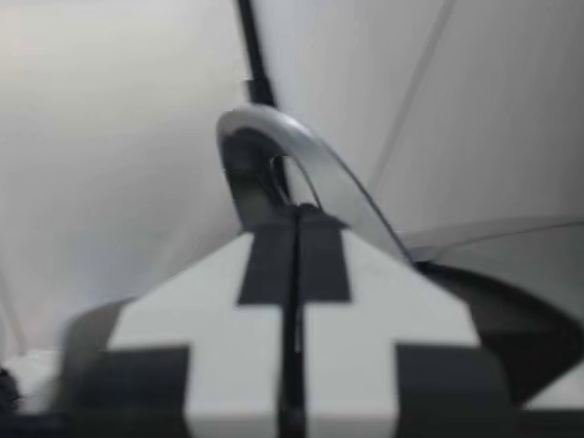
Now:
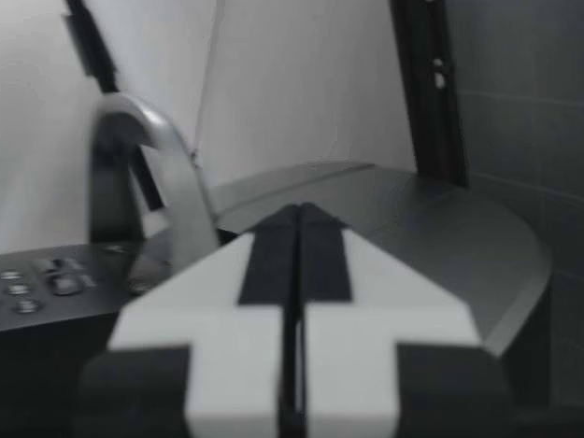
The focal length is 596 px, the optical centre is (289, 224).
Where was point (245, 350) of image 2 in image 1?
moved
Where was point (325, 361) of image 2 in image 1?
moved
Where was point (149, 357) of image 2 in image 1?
on the gripper
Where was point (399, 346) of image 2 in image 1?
on the gripper
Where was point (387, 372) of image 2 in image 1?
on the gripper
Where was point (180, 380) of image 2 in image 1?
on the gripper
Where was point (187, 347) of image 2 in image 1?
on the gripper
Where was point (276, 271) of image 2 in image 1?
on the gripper
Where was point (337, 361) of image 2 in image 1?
moved
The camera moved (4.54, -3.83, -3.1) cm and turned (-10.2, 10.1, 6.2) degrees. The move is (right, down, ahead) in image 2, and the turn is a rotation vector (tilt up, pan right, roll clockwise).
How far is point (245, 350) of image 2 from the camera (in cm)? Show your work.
Match in image 1: it moved, so can't triangulate
Estimated depth ~ 6.5 cm
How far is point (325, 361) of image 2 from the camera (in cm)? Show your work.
Match in image 1: it moved, so can't triangulate
Estimated depth ~ 6.3 cm
